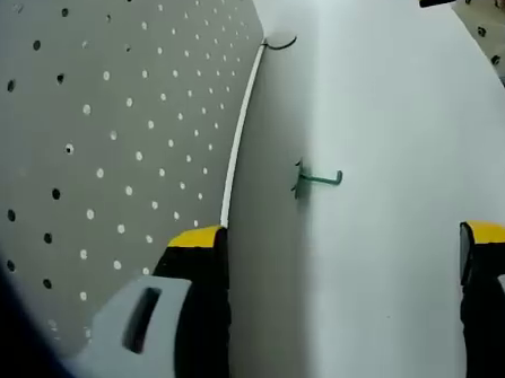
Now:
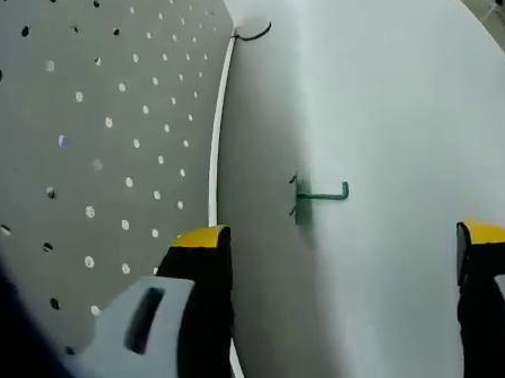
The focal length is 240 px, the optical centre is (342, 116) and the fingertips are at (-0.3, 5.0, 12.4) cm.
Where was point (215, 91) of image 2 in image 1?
[241, 95]
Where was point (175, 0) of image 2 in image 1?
[209, 4]
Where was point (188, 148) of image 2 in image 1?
[210, 150]
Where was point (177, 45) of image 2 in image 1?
[206, 46]
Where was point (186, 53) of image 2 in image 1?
[212, 54]
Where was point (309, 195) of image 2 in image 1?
[310, 177]
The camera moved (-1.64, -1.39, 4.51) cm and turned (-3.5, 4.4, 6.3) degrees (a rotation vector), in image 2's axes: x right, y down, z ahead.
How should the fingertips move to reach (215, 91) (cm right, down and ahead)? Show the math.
Match in image 1: (241, 95)
Lens distortion: too large to triangulate
Depth by eye ≈ 23.5 cm
Right of the camera ≈ -13.9 cm
Down from the camera ≈ -2.7 cm
From the fingertips = (right, down, depth) - fingertips = (-13.9, -2.7, 23.5) - (-0.3, 5.0, 12.4) = (-13.6, -7.7, 11.1) cm
Would the fingertips close on that exact spot? no
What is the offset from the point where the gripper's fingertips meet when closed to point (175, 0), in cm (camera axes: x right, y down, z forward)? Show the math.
Match in image 1: (209, 4)
Lens distortion: too large to triangulate
Depth by eye ≈ 16.1 cm
Right of the camera ≈ -15.3 cm
Down from the camera ≈ -10.7 cm
From the fingertips = (right, down, depth) - fingertips = (-15.3, -10.7, 16.1) - (-0.3, 5.0, 12.4) = (-15.0, -15.7, 3.7) cm
Would the fingertips close on that exact spot? no
